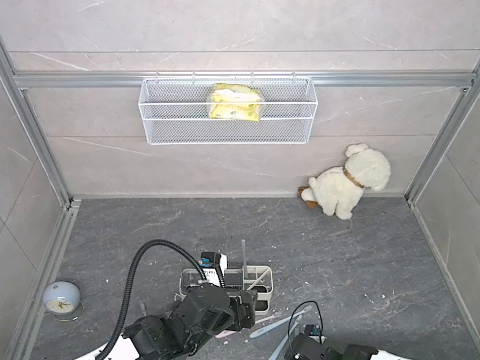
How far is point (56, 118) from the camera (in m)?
1.04
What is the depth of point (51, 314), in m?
0.95
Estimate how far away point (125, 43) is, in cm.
88.2
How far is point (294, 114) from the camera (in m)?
0.91
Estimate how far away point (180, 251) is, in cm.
63.1
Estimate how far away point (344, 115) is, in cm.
103.6
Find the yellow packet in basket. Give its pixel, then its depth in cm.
(230, 100), 89.1 cm
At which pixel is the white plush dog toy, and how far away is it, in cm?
(338, 190), 111.3 cm
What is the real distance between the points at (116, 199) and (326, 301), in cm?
75.6
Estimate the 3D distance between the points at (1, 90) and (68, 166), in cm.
29.3
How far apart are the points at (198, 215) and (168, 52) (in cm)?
49.9
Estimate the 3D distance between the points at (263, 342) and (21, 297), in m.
0.70
